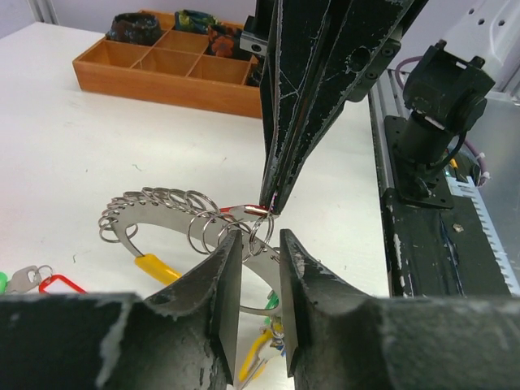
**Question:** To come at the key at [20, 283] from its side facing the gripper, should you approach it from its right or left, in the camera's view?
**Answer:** right

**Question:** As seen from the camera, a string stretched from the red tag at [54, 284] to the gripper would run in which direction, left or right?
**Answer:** right

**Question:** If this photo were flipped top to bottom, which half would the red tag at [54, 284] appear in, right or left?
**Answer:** left

